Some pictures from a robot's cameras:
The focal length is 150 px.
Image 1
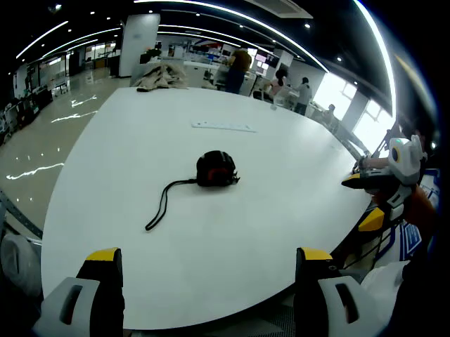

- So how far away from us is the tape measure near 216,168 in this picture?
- 320 millimetres
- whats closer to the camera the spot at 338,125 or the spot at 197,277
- the spot at 197,277
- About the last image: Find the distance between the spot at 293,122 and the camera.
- 1013 millimetres
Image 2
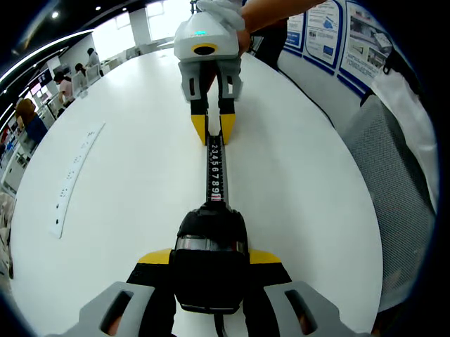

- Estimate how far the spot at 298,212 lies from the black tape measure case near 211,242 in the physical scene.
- 137 millimetres
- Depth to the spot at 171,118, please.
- 270 millimetres
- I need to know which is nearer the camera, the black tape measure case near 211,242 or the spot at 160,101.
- the black tape measure case near 211,242
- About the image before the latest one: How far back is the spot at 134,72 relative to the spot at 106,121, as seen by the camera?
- 390 millimetres
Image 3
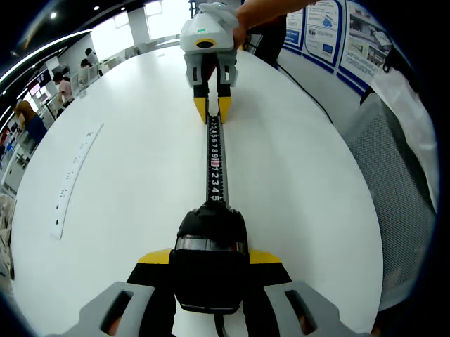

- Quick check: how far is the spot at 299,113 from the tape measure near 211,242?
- 334 millimetres
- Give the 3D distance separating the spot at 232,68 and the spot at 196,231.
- 241 millimetres
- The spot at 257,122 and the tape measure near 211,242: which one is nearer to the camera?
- the tape measure near 211,242
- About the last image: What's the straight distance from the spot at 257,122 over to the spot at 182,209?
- 197 millimetres
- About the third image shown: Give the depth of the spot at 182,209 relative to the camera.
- 171 millimetres
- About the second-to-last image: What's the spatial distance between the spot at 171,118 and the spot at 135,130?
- 78 millimetres
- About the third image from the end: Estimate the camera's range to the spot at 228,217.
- 321 millimetres
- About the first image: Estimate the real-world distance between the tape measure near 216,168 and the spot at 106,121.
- 500 millimetres
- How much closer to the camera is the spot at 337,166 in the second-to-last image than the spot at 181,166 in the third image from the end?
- 187 millimetres
